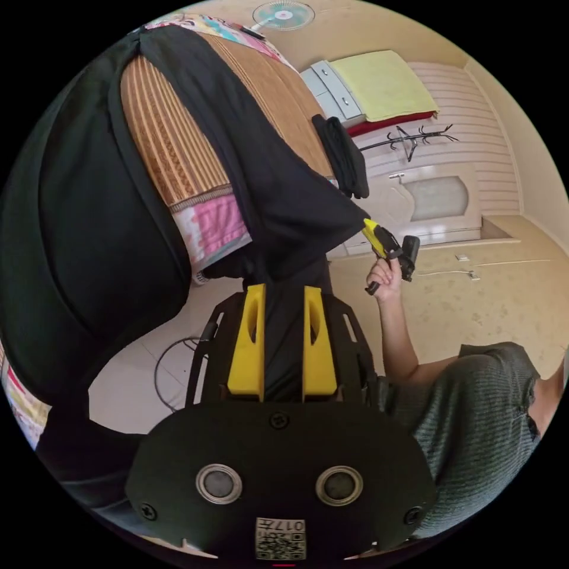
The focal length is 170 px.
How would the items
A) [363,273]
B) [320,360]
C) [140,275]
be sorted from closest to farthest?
[320,360]
[140,275]
[363,273]

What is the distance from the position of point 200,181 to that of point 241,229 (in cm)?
9.3

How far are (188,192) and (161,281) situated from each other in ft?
0.365

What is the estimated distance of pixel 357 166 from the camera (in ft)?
1.681

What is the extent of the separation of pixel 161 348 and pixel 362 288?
1.161 metres

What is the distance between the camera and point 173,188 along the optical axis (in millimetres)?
149

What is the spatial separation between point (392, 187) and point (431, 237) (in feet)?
2.480

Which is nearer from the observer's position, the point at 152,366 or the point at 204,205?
the point at 204,205

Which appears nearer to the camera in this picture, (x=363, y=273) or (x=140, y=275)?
(x=140, y=275)

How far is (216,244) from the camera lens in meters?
0.218

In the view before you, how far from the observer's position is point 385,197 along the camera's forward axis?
150.9cm

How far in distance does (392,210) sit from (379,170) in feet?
1.535

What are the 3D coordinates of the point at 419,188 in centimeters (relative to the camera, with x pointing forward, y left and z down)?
(124.6, -143.3, -109.5)

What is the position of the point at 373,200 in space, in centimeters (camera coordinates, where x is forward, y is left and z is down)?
(160.7, -99.0, -102.4)

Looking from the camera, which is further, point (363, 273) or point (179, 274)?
point (363, 273)

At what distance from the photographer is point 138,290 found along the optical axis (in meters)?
0.130

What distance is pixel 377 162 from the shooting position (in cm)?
132.1

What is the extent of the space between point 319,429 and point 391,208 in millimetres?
2151

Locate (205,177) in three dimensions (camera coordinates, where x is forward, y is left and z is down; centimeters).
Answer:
(17.3, 10.6, -14.6)

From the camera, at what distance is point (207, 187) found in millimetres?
177

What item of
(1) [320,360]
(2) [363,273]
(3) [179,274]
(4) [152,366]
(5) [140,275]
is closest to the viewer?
(1) [320,360]

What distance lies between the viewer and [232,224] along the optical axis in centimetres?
22.1

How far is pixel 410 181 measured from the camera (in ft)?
4.137
